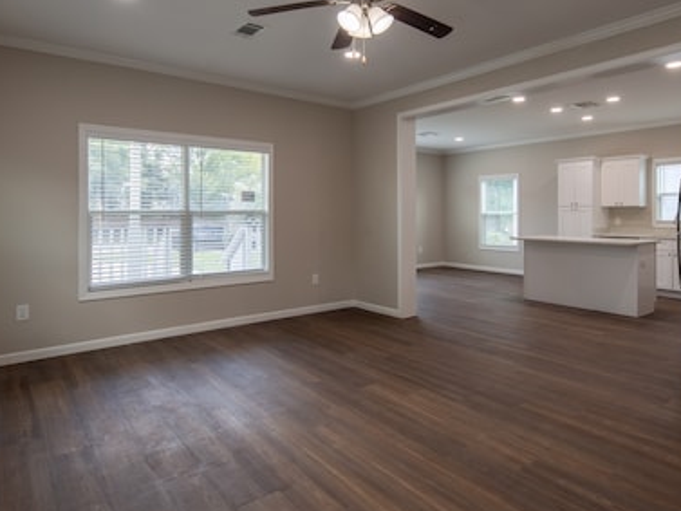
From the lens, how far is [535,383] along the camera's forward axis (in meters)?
3.50

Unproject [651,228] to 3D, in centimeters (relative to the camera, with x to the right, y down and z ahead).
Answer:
(513, -46, 740)

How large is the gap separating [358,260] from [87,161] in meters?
3.26

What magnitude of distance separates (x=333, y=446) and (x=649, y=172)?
285 inches

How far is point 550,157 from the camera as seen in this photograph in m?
8.51

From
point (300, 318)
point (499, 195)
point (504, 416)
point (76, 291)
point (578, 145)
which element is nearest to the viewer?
point (504, 416)

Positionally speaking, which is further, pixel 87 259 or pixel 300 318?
pixel 300 318

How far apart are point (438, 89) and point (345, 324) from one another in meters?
2.79

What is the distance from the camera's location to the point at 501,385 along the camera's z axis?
3.49m

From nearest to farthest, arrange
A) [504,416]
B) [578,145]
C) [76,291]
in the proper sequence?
[504,416] → [76,291] → [578,145]

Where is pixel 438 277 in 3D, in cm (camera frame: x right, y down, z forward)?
(192, 39, 911)

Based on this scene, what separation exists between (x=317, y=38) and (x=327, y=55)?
428 millimetres

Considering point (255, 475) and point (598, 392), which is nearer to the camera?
point (255, 475)

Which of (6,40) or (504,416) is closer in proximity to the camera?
(504,416)

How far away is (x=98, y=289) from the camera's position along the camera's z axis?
4645 mm

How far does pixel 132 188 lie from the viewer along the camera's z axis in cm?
474

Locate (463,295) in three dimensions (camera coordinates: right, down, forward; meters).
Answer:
(1.90, 0.58, 7.18)

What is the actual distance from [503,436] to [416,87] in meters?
3.80

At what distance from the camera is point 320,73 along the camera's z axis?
15.7 ft

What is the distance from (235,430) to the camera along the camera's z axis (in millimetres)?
2939

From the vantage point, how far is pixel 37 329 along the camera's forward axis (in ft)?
14.4

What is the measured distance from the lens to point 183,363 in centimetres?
419

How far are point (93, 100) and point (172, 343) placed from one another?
239 centimetres
